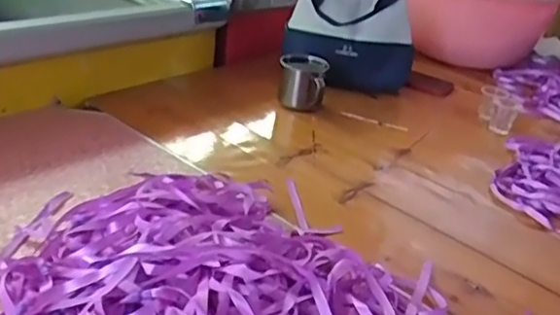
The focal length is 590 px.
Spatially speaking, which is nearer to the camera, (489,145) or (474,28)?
(489,145)

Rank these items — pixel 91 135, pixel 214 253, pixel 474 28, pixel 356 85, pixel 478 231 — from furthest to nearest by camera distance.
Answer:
1. pixel 474 28
2. pixel 356 85
3. pixel 91 135
4. pixel 478 231
5. pixel 214 253

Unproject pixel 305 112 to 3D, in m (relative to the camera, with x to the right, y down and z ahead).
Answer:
(0.044, -0.077, 1.009)

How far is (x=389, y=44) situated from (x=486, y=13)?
0.327 m

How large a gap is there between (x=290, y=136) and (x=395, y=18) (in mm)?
315

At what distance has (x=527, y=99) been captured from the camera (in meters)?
1.200

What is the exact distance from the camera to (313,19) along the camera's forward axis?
1.099 m

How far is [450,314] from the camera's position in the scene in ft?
1.996

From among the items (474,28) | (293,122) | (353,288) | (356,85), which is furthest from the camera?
(474,28)

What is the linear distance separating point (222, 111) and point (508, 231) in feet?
1.574

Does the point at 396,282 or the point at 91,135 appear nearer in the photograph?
the point at 396,282

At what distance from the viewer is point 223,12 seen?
1088mm

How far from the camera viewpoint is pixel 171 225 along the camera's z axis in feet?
1.888

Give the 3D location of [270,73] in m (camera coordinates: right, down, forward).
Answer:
(-0.018, -0.161, 1.135)

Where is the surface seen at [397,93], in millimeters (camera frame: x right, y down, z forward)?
(232, -126, 1174)

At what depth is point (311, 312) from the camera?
0.546m

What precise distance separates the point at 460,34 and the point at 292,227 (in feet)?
2.824

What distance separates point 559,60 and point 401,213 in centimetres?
98.2

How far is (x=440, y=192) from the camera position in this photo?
0.831 meters

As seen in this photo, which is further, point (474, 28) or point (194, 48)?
point (474, 28)

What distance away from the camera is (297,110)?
3.306ft

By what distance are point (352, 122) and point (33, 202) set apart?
0.545m

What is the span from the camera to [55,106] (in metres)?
0.908
